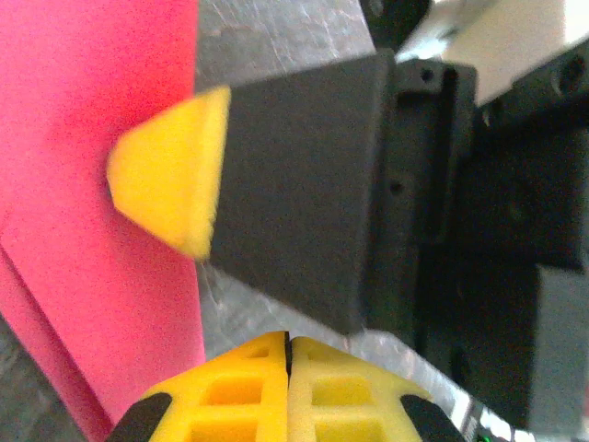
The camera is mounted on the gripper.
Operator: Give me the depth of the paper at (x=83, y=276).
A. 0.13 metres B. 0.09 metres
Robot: B.
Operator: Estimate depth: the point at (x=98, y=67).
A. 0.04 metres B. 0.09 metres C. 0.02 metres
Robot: B.
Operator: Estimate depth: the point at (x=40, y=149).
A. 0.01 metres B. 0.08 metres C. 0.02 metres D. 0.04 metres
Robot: B.
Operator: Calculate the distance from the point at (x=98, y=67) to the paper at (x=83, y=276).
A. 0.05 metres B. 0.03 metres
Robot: A.
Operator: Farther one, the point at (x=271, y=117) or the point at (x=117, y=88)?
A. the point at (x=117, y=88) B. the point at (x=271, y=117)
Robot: A.
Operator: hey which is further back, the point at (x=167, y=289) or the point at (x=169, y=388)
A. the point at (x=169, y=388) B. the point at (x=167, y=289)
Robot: B.
